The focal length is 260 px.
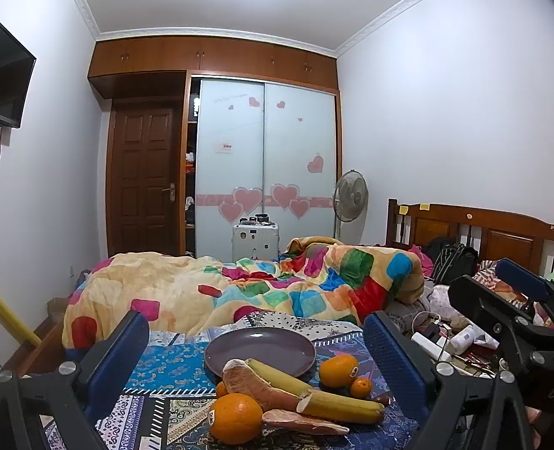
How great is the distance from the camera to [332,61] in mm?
2444

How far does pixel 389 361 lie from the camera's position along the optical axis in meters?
0.09

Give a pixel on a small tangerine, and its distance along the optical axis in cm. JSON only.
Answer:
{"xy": [360, 387], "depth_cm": 30.4}

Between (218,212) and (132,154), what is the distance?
49.92 inches

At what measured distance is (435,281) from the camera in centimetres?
107.4

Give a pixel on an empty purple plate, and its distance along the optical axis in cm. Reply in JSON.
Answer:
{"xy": [260, 351], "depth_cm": 44.0}

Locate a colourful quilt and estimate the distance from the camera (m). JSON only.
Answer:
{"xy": [256, 288], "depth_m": 0.912}

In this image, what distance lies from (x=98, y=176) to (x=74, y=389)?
9.938ft

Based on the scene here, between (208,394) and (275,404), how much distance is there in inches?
4.44

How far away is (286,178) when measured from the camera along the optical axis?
7.885 feet

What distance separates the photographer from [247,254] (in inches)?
77.83

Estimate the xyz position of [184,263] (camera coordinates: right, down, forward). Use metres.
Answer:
(-0.412, 0.168, 1.098)

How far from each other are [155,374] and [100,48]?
283.4 centimetres

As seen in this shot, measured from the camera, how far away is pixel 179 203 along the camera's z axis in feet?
6.90

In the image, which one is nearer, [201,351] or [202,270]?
[201,351]

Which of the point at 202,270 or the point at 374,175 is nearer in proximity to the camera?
the point at 202,270

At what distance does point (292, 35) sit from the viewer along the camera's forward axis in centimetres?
214.0

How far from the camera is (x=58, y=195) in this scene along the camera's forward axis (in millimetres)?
1444

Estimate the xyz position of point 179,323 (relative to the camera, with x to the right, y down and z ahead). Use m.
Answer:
(-0.261, 0.264, 0.630)

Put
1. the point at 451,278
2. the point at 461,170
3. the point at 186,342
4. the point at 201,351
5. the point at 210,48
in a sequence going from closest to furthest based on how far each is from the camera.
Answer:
the point at 201,351, the point at 186,342, the point at 451,278, the point at 461,170, the point at 210,48
